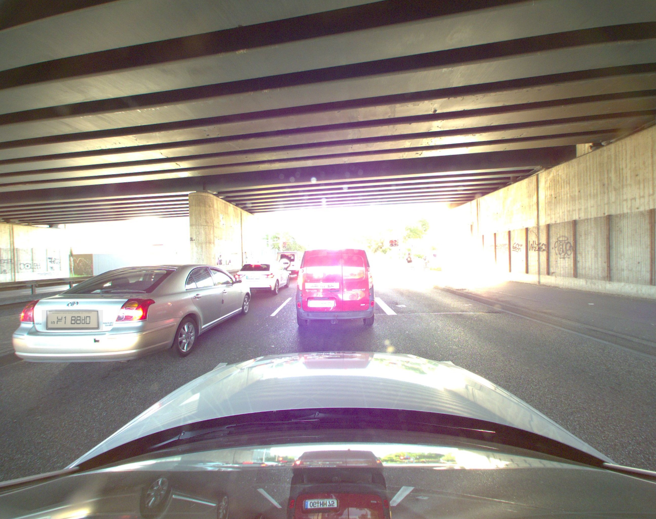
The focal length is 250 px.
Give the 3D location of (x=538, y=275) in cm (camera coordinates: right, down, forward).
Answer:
(863, 74, 1031)

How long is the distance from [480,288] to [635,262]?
4.08 m

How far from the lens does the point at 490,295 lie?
8390 millimetres

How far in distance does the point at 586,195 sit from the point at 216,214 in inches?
615

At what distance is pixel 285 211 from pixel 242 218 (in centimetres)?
372

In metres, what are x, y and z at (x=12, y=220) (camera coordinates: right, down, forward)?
(-26.31, -3.05, 20.13)

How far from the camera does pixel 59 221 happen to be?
22031 millimetres

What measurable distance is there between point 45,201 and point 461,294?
23313mm

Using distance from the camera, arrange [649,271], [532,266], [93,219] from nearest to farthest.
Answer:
[649,271] < [532,266] < [93,219]

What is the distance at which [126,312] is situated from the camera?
3.14m

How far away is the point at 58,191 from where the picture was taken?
14695 mm

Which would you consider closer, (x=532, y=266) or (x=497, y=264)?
(x=532, y=266)

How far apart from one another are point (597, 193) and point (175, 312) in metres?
12.0

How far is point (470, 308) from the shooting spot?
7.12 m

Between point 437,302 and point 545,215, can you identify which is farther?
point 545,215

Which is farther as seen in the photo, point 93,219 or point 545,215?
point 93,219

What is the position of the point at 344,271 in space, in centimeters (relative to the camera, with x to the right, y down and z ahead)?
(24, 27, 523)

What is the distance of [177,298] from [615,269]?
37.9 feet

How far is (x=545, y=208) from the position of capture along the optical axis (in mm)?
9886

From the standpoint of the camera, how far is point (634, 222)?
6931mm

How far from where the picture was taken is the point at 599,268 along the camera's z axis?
7892 millimetres

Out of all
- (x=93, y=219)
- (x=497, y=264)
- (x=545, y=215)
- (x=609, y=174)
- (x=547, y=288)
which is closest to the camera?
(x=609, y=174)

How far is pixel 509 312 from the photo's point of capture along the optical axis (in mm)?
6606
